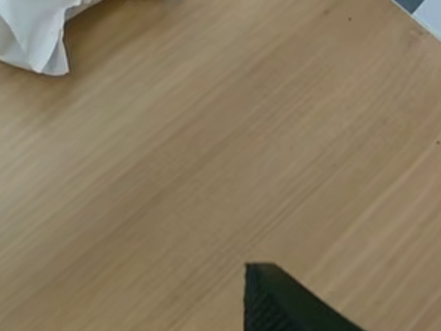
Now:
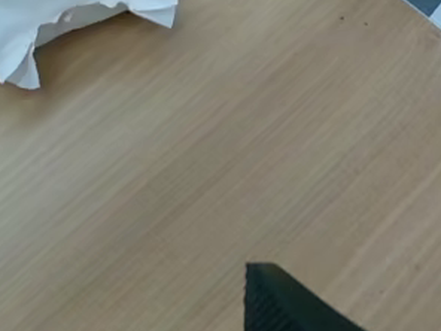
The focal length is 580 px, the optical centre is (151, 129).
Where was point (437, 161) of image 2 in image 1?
[414, 157]
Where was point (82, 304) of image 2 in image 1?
[58, 291]
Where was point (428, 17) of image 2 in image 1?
[410, 14]
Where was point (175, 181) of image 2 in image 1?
[154, 170]
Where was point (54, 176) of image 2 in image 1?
[33, 162]
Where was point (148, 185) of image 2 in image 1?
[127, 173]
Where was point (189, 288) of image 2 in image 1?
[166, 277]
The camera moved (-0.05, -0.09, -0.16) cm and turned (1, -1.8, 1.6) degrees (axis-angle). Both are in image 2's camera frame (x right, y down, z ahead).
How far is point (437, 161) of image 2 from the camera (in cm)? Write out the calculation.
In image 1: (414, 157)
Lens distortion: small
Without the rotation = (414, 157) rotated by (-1, 1.8, -1.6) degrees = (437, 160)
Shift in y = 160 - 161 = -1 px, too small to triangulate
Depth ≈ 32.5 cm
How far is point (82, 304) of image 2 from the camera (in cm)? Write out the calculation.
In image 1: (58, 291)
Lens distortion: small
Without the rotation = (58, 291) rotated by (-1, 1.8, -1.6) degrees = (81, 304)
Shift in x = 81 - 82 = -1 px, too small to triangulate
Depth ≈ 28.2 cm
